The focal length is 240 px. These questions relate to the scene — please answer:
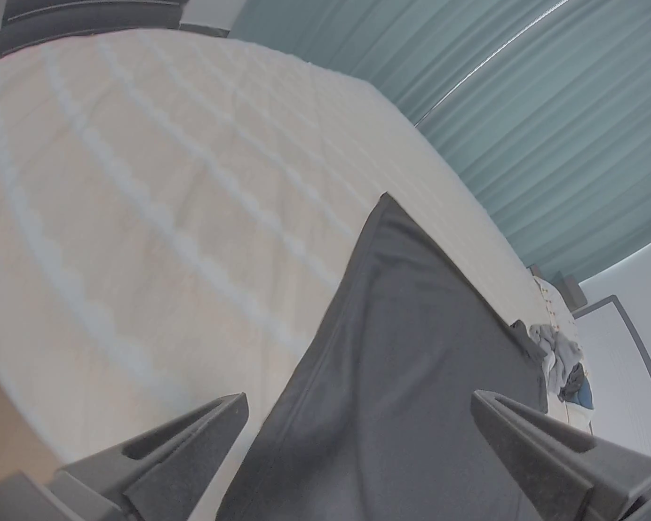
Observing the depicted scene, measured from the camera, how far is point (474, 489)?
0.168 m

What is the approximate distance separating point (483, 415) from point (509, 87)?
1678mm

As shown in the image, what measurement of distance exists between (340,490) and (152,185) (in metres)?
0.260

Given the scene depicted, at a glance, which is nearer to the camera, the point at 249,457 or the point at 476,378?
the point at 249,457

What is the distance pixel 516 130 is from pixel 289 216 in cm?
158.3

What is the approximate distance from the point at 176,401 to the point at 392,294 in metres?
0.221

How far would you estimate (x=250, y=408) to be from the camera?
0.133 meters

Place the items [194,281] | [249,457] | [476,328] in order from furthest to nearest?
1. [476,328]
2. [194,281]
3. [249,457]

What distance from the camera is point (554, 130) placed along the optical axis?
3.114ft

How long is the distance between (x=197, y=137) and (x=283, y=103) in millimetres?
206

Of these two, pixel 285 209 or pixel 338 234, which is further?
pixel 338 234

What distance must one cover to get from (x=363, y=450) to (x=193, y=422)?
136 mm

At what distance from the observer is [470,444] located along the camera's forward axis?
202 mm

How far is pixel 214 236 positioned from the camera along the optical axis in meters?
0.182

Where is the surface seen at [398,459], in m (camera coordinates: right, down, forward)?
(0.055, 0.162, 0.155)

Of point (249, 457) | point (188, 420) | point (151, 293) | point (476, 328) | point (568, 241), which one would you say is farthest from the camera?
point (568, 241)

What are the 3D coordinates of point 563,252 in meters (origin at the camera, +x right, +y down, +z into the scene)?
(1.691, -0.093, 1.264)

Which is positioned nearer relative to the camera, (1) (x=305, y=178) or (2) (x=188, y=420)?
(2) (x=188, y=420)

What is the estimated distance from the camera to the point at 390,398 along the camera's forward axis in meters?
0.185

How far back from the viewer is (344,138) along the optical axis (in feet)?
1.405

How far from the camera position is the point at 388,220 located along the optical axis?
0.338 meters

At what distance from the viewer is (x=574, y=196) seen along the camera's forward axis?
105.4 centimetres

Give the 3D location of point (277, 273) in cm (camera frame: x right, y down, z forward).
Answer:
(-3.9, 1.0, 19.9)
